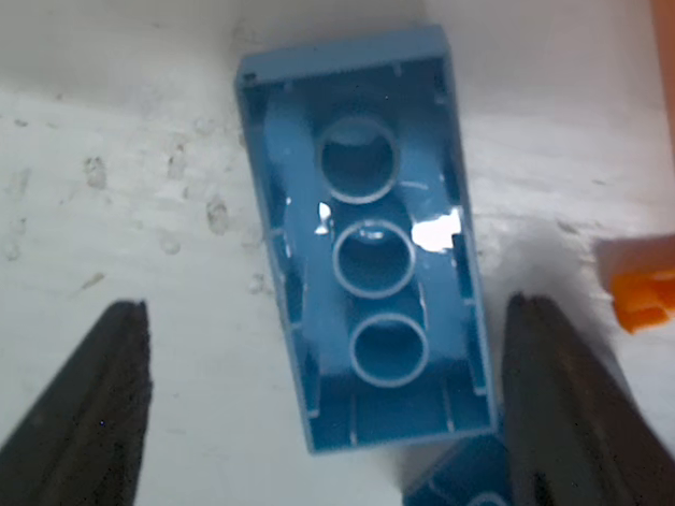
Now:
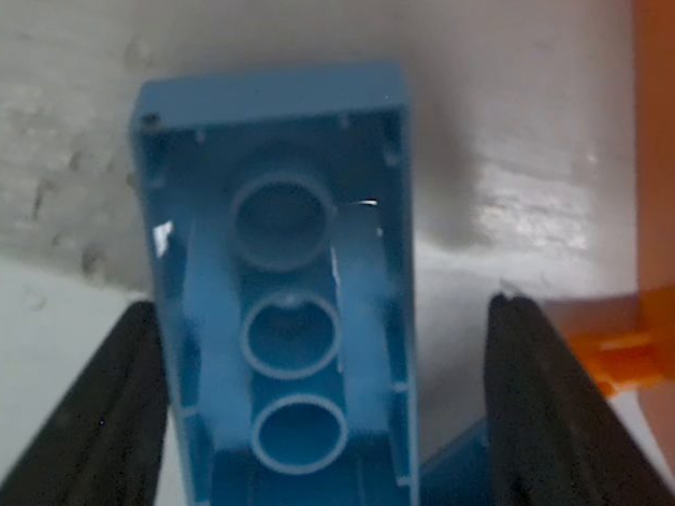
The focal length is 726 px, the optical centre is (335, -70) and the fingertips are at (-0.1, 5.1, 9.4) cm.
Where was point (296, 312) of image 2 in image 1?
[376, 239]
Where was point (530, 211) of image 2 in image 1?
[577, 159]
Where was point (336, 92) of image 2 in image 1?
[392, 47]
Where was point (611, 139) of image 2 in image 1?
[642, 89]
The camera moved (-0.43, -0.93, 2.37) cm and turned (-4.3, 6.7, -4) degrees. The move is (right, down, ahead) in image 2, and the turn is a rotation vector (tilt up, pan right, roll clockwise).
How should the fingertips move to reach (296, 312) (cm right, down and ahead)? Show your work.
Same point in image 1: (376, 239)
Lens distortion: small
Without the rotation = (376, 239) rotated by (4.3, -6.7, 4) degrees = (272, 176)
Disparity in y = 176 − 312 = -136 px
Pixels from centre = 176 − (-70) = 246 px
Depth = (focal length × move down − pixels from centre × move ahead) ÷ disparity = (726 × (-0.93) − 246 × 2.37) ÷ (-136) = (-675.18 − 583.02) ÷ (-136) = -1258.2 ÷ (-136) = 9.3 cm
Right of the camera ≈ -0.5 cm
Down from the camera ≈ 4.6 cm
Offset = (right, down, depth) − fingertips = (-0.5, 4.6, 9.3) − (-0.1, 5.1, 9.4) = (-0.4, -0.5, -0.1) cm
Is that point where the fingertips would close? yes
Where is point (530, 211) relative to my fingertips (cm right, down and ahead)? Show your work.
Same point in image 1: (577, 159)
Lens distortion: small
Without the rotation = (577, 159) rotated by (4.3, -6.7, 4) degrees = (468, 107)
Disparity in y = 107 − 211 = -104 px
Pixels from centre = 107 − (-70) = 177 px
Depth = (focal length × move down − pixels from centre × move ahead) ÷ disparity = (726 × (-0.93) − 177 × 2.37) ÷ (-104) = (-675.18 − 419.49) ÷ (-104) = -1094.67 ÷ (-104) = 10.5 cm
Right of the camera ≈ 2.8 cm
Down from the camera ≈ 3.8 cm
Offset = (right, down, depth) − fingertips = (2.8, 3.8, 10.5) − (-0.1, 5.1, 9.4) = (2.9, -1.3, 1.1) cm
Is that point where the fingertips would close? no
